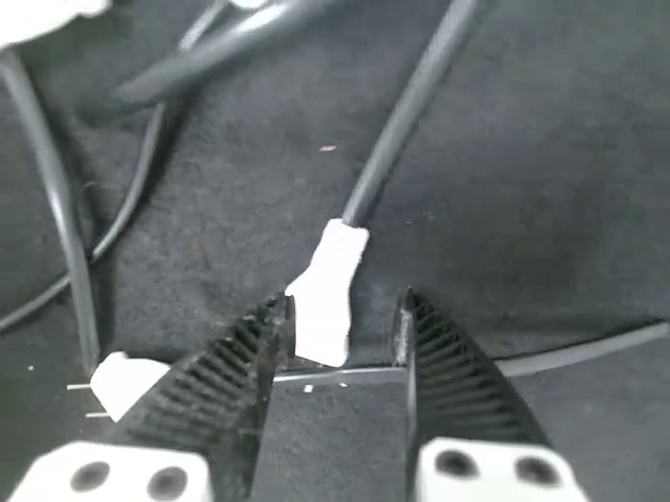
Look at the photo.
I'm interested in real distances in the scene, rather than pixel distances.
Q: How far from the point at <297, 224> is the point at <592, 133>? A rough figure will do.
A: 7cm
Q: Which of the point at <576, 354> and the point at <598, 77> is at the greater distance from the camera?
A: The point at <576, 354>
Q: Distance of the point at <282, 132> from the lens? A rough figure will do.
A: 11cm
